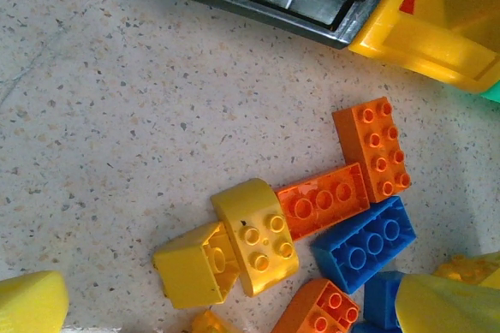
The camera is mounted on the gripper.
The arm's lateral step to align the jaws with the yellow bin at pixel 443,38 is 0.129 m to the right.
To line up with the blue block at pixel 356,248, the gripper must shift right.
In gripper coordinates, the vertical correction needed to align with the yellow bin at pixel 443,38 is 0.051 m up.
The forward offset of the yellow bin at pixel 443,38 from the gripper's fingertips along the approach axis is 0.149 m.
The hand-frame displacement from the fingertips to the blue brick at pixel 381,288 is 0.099 m to the right, 0.097 m down and 0.092 m forward.
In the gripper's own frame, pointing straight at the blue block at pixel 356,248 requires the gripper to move down.
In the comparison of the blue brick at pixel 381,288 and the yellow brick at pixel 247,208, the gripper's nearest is the yellow brick.
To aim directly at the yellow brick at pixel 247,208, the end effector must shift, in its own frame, down.
